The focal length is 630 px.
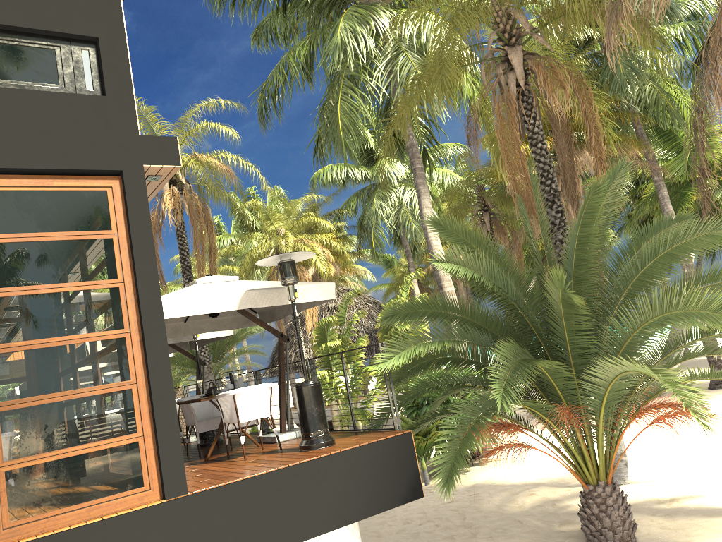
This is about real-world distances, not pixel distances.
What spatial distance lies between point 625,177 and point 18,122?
264 inches

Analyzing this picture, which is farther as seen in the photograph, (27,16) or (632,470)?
(632,470)

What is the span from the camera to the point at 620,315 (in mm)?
6933

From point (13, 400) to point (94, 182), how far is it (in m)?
1.97

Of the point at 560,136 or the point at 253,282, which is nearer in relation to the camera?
the point at 253,282

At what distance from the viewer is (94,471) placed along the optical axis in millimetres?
5114

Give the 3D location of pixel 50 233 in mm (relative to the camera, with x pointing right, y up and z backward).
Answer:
(-2654, 214, -5342)

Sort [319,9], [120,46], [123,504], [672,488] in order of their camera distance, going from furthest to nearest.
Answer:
[319,9]
[672,488]
[120,46]
[123,504]

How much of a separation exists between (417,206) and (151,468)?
26469 mm

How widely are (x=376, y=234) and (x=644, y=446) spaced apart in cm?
2036

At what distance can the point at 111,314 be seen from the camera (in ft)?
18.0

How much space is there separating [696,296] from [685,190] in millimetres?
20817

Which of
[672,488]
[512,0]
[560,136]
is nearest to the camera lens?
[672,488]

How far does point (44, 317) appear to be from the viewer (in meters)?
5.18

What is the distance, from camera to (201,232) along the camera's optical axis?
21116 millimetres

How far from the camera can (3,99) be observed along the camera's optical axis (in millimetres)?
5307

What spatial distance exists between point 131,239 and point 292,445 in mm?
3286

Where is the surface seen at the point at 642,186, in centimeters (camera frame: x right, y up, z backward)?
(1408, 362, -3125)

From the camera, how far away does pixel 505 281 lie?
7641mm

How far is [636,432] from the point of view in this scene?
14874 millimetres

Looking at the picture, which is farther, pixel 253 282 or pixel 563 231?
pixel 563 231

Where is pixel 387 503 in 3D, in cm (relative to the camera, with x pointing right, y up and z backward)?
(27, -252, -646)

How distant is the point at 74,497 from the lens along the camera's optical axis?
4.99 m
